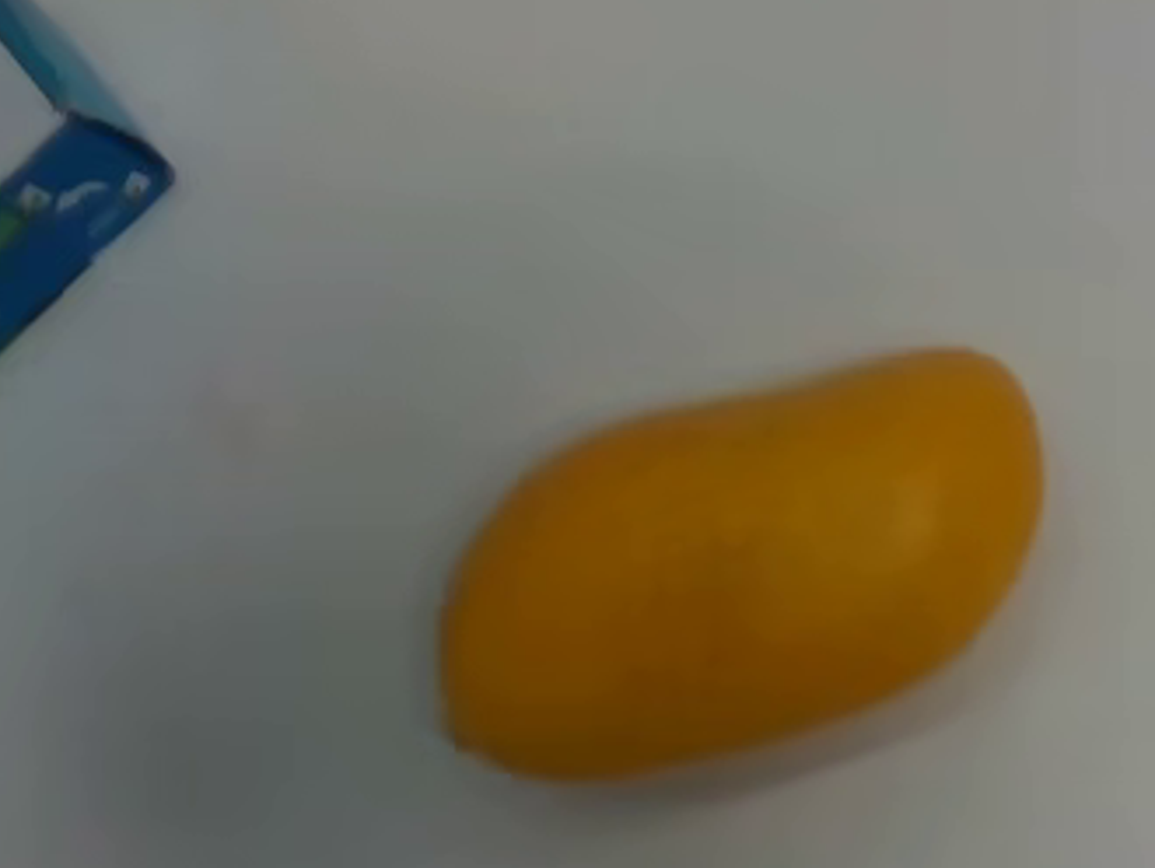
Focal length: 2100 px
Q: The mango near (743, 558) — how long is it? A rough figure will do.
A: 4 in
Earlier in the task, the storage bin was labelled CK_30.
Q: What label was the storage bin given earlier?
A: CK_30
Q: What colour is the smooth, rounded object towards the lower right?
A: It is a yellowish orange.
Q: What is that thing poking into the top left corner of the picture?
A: Corner of a box
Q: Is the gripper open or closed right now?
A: Can't tell, no gripper in view
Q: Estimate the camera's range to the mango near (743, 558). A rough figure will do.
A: 14 in
